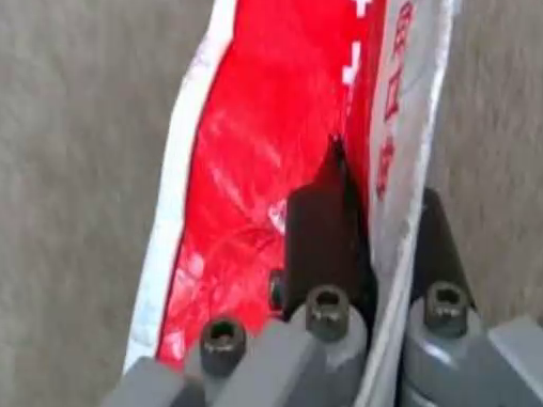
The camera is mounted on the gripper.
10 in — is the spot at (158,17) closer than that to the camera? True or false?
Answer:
True.
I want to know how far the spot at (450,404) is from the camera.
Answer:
3.6 in.
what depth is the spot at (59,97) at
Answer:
7.9 in.
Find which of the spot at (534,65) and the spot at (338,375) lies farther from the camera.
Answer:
The spot at (534,65).
